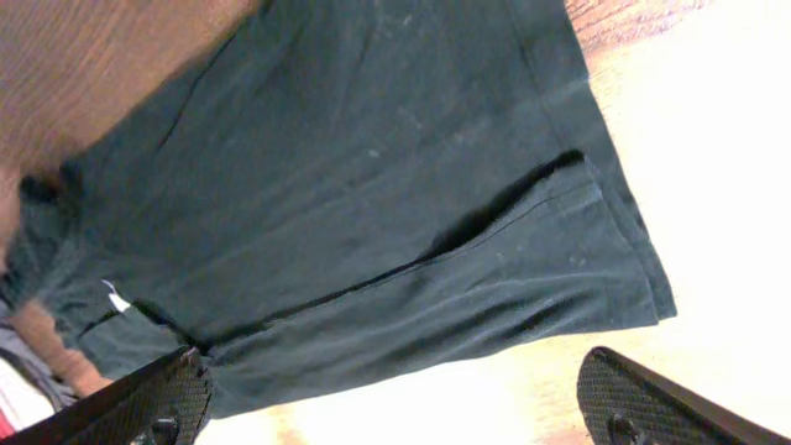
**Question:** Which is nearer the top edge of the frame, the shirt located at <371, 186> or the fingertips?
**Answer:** The shirt located at <371, 186>.

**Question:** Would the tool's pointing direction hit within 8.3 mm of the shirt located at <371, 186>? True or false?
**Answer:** False

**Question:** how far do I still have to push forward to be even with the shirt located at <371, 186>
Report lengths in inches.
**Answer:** Approx. 6.6 in.

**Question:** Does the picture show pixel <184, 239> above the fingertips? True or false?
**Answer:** True.

